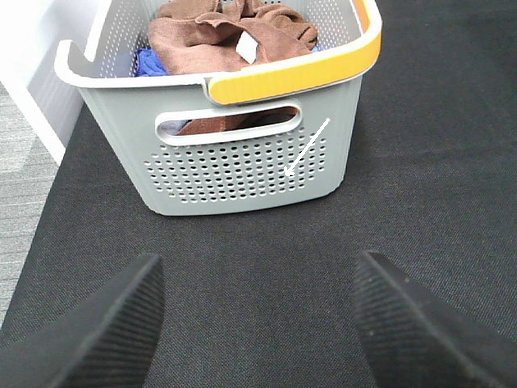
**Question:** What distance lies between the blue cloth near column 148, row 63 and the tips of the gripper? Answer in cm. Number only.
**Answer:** 44.4

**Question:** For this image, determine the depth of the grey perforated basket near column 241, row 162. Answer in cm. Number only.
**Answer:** 37.0

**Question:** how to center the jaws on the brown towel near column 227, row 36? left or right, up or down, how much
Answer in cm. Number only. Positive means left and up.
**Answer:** +3.2, +5.8

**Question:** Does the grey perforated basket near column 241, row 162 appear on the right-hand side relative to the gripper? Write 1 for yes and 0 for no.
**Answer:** 0

